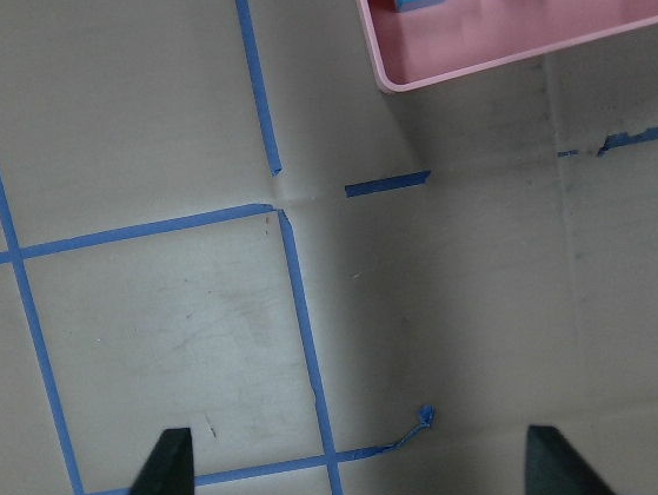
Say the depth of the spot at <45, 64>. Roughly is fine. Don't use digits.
Forty-five centimetres
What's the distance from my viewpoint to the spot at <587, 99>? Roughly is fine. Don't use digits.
Forty-six centimetres
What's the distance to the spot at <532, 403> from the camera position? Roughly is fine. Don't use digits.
Fifty centimetres
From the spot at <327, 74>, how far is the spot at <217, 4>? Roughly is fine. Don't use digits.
Eleven centimetres
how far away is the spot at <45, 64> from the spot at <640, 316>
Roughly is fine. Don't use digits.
Fifty-six centimetres
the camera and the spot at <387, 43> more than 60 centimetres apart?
Nope
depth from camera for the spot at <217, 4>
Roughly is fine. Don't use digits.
Forty-four centimetres
